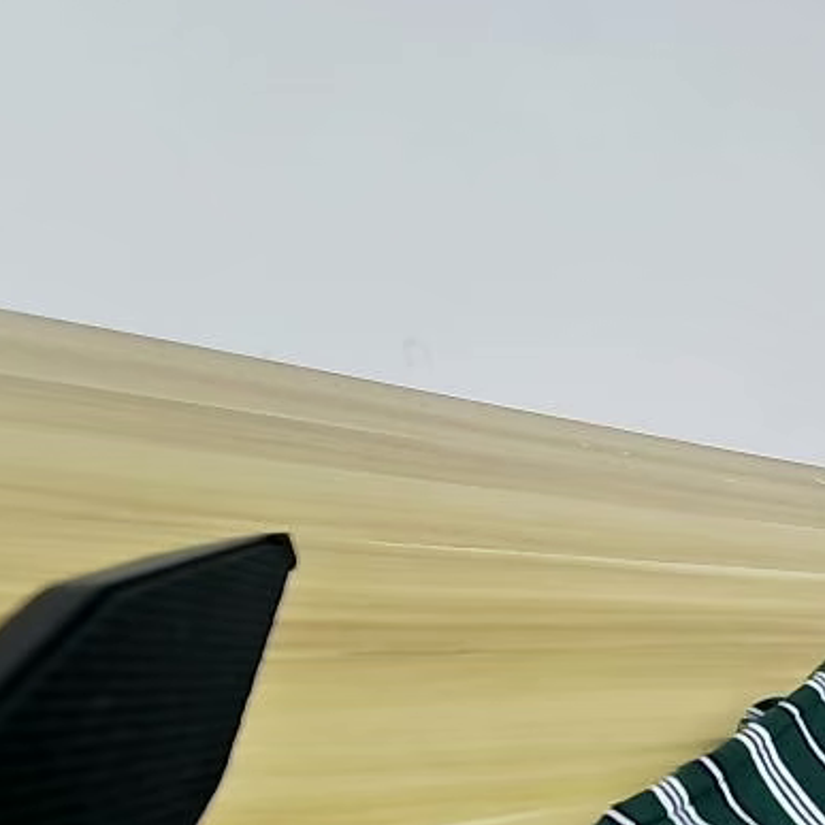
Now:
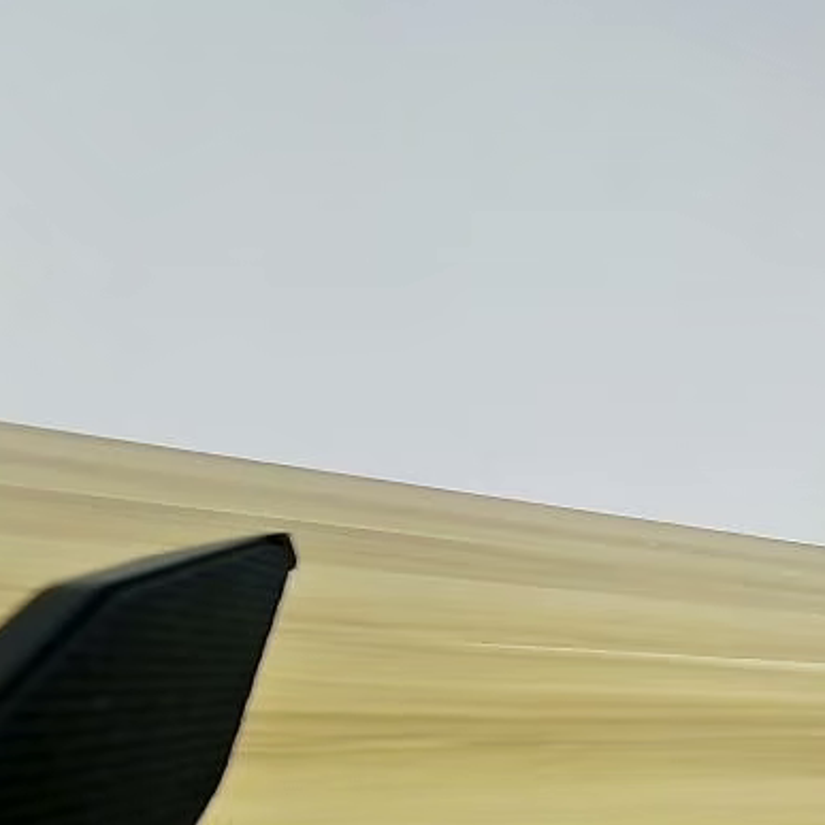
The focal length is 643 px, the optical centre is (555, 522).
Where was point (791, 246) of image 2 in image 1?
[751, 115]
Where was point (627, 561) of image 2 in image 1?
[561, 463]
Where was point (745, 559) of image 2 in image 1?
[681, 465]
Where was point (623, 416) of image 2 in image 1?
[560, 303]
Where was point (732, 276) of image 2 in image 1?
[685, 145]
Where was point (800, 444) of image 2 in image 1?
[745, 344]
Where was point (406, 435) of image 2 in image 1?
[311, 311]
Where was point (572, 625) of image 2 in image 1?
[498, 527]
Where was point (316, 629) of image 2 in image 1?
[193, 526]
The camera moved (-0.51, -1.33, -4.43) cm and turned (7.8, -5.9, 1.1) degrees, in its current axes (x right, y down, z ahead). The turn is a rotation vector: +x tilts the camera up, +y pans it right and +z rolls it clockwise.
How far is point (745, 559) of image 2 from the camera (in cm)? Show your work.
Match in image 1: (681, 465)
Lens distortion: small
Without the rotation = (681, 465) rotated by (-7.8, 5.9, -1.1) degrees = (751, 549)
Disparity in y = 549 - 559 = -10 px
Pixels from centre = 549 - 522 = 27 px
Depth = (focal length * move down - pixels from centre * move ahead) / disparity = (643 * (-1.33) - 27 * (-4.43)) / (-10) = (-855.19 - (-119.61)) / (-10) = -735.58 / (-10) = 73.6 cm
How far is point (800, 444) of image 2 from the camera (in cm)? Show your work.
Match in image 1: (745, 344)
Lens distortion: small
Without the rotation = (745, 344) rotated by (-7.8, 5.9, -1.1) degrees = (810, 427)
Disparity in y = 427 - 444 = -17 px
Pixels from centre = 427 - 522 = -95 px
Depth = (focal length * move down - pixels from centre * move ahead) / disparity = (643 * (-1.33) - (-95) * (-4.43)) / (-17) = (-855.19 - 420.85) / (-17) = -1276.04 / (-17) = 75.1 cm
